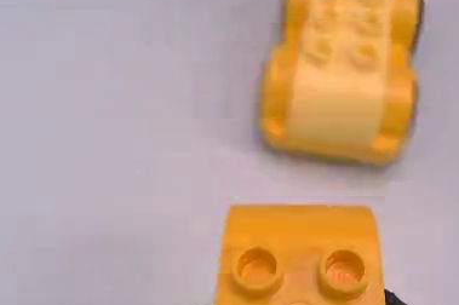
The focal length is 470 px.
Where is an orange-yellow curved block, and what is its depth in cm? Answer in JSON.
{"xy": [340, 79], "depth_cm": 16.5}
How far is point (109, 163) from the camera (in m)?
0.190
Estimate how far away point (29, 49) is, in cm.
21.9
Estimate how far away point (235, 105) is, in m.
0.206
